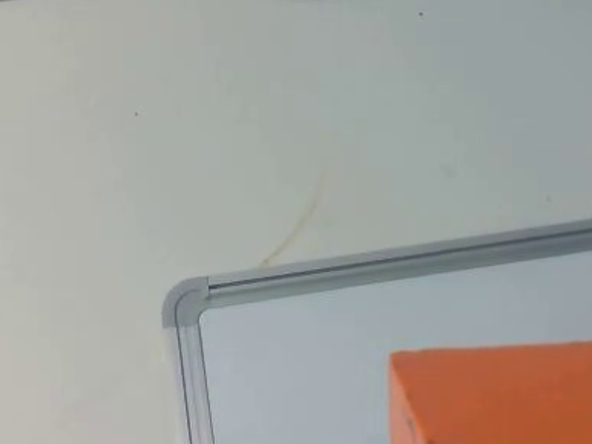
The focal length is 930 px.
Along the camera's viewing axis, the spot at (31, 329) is 18 in out.
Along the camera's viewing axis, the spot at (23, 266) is 19 in out.
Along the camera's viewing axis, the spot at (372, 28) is 22 in out.
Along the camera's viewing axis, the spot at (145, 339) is 18 in out.
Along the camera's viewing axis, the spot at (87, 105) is 21 in out.
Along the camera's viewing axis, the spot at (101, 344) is 18 in out.
